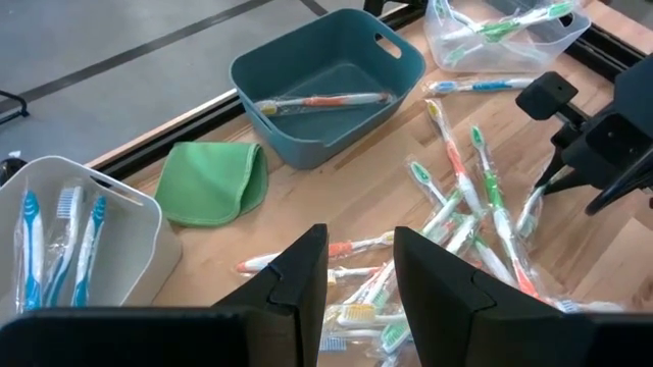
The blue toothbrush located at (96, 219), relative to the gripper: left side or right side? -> Left.
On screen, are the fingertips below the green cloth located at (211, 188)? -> Yes.
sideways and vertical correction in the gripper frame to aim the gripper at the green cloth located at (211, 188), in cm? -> Left by 13.7 cm and down by 6.8 cm.
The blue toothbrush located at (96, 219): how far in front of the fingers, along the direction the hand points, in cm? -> 17.6 cm.
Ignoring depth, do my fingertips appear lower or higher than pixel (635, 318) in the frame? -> Higher.
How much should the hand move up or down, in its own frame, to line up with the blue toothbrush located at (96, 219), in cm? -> Down by 7.7 cm.
